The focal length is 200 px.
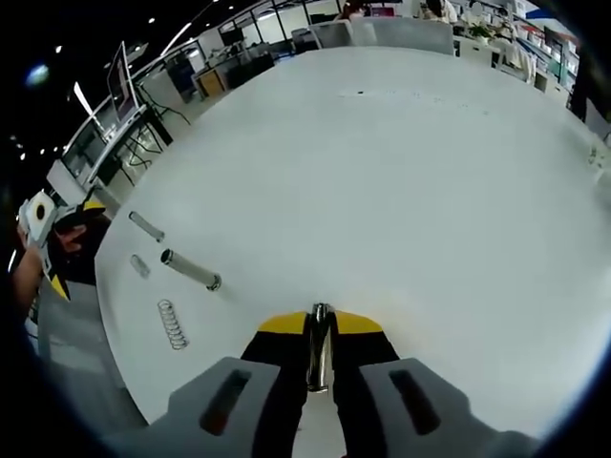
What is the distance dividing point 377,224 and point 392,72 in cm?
40.8

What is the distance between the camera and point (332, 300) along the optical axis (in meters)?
0.128

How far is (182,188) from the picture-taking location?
265mm

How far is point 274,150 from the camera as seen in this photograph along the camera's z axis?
0.240 meters

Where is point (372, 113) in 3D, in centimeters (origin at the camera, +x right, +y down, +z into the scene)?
(8.2, -15.6, 23.9)

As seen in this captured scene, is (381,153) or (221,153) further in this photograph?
(221,153)

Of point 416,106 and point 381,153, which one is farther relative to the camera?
point 416,106

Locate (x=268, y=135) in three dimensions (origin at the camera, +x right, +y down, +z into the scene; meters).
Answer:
(-0.064, -0.130, 0.268)

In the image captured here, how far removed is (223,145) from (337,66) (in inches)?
15.53

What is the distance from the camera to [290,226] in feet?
0.555

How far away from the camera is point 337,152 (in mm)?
207

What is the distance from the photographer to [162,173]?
1.106ft

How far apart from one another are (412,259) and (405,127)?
169mm

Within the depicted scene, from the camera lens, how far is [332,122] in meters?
0.244

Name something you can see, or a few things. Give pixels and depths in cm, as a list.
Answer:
- gripped pin (320,348): 9.9 cm

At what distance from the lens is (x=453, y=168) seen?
157 millimetres

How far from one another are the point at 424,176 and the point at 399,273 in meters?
0.095

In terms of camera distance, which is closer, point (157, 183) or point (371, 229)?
point (371, 229)
